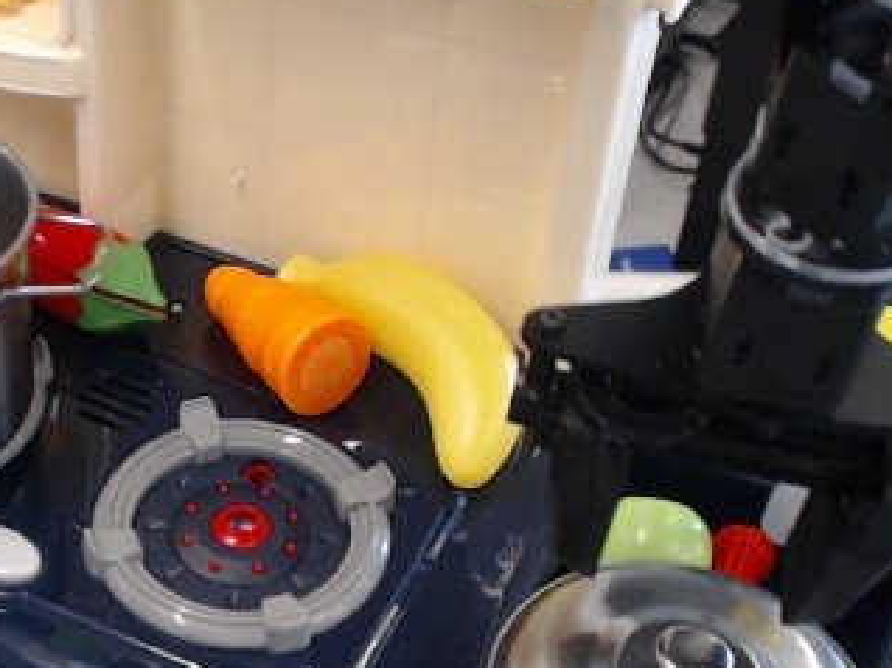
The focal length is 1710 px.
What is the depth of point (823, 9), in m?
0.310
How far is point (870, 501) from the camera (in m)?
0.361
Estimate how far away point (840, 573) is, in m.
0.381
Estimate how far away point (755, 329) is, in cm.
33.7
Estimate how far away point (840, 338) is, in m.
0.333
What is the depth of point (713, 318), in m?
0.349
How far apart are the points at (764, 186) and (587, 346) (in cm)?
5.4
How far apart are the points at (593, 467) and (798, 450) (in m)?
0.044
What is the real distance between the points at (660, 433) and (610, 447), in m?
0.012
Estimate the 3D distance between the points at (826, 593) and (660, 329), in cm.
7.6
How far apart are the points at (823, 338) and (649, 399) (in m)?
0.049
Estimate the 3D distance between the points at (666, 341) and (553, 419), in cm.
2.9
